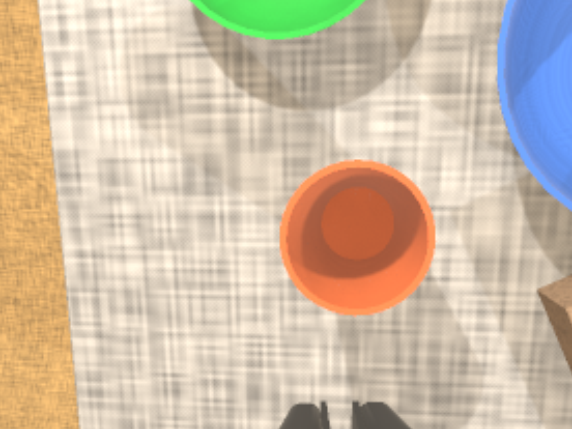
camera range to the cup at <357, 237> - 32.5cm
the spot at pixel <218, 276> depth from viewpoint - 34.1cm
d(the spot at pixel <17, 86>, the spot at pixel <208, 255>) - 117.5cm
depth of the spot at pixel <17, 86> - 134.1cm
